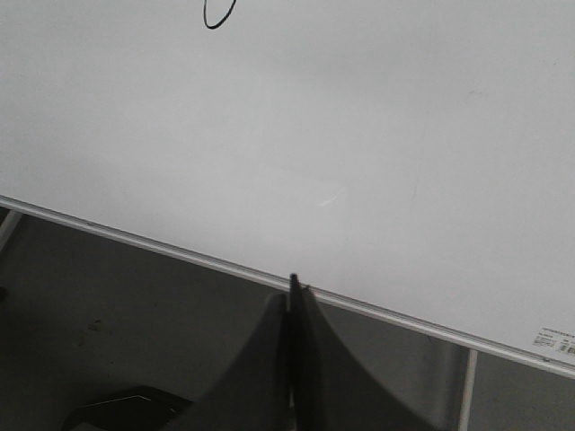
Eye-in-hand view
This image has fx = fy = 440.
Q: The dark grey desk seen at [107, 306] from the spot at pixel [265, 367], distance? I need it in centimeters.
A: 127.3 centimeters
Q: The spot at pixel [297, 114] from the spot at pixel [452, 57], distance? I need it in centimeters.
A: 12.9 centimeters
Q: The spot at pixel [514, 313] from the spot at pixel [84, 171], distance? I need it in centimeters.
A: 46.7 centimeters
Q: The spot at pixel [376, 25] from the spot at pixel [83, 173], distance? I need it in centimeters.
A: 35.2 centimeters
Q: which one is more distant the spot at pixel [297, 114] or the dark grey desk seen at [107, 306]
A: The dark grey desk seen at [107, 306]
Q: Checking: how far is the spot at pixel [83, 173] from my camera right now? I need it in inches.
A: 19.6 inches
